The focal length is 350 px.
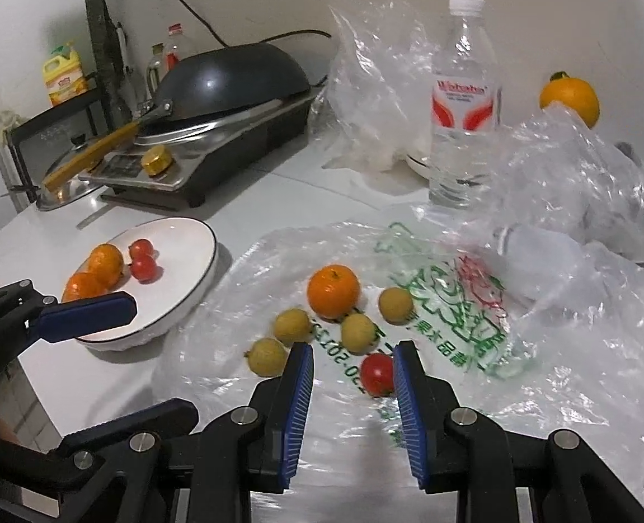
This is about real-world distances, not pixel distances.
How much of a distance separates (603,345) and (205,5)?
988 millimetres

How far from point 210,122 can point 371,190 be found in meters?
0.250

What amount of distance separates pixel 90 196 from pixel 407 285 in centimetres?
64.1

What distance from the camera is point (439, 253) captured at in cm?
24.3

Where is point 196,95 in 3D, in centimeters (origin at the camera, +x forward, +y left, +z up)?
(47.0, 20.1, 25.8)

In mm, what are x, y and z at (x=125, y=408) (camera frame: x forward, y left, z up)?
(213, 151, -109)

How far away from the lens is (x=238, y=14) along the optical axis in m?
0.640

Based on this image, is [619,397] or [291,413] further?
[619,397]

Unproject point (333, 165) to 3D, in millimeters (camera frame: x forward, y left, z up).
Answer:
(482, -15, 138)

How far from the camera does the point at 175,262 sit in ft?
1.095

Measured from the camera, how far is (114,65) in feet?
2.858

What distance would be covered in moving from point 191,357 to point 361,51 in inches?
12.29

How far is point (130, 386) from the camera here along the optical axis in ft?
0.749

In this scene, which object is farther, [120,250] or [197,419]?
[120,250]

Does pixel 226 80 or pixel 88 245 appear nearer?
pixel 88 245

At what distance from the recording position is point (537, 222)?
202mm

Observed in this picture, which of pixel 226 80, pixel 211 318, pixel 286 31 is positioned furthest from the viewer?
pixel 286 31

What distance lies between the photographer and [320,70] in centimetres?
64.3

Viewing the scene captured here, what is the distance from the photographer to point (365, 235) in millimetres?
284

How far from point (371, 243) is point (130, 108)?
110.5 cm

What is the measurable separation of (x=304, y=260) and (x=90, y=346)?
198mm

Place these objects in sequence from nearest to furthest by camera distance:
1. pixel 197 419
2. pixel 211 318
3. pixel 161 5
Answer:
pixel 197 419 → pixel 211 318 → pixel 161 5

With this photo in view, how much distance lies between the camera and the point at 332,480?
161 mm
